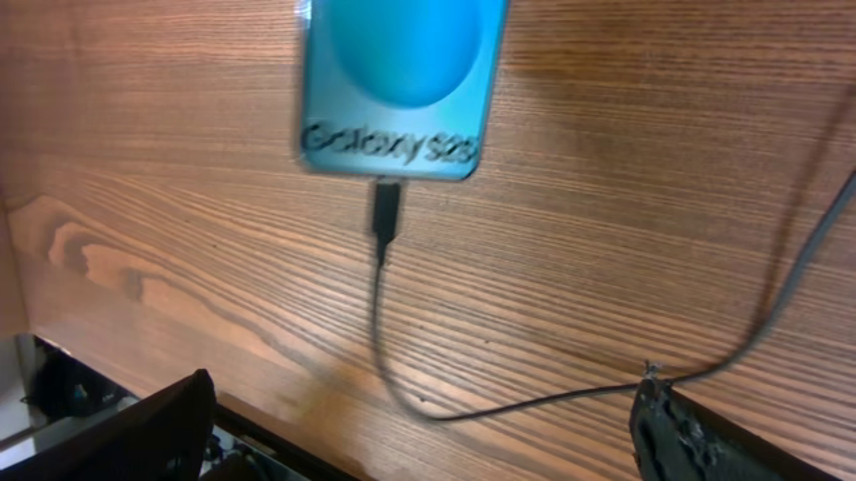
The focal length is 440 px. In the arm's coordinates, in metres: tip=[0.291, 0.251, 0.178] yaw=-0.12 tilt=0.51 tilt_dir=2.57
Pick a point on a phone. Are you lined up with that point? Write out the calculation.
Phone: at (403, 54)
Where the gripper would land: (567, 239)
Offset right in the picture ≈ -0.036 m
Offset up in the picture ≈ 0.083 m
Picture right, in the arm's axes = (cos(yaw), sin(yaw)) = (cos(-0.12), sin(-0.12)) = (0.993, -0.120)
Picture up, in the arm's axes = (-sin(yaw), cos(yaw)) = (0.120, 0.993)
Move = offset right × picture right + offset up × picture up = -0.036 × (0.993, -0.120) + 0.083 × (0.120, 0.993) = (-0.026, 0.087) m
Goal = tip + move = (0.291, 0.251) + (-0.026, 0.087) = (0.265, 0.338) m
Distance to move = √((-0.026)² + 0.087²) = 0.091 m
Lined up (within 0.02 m)? 0.091 ≥ 0.02, so no
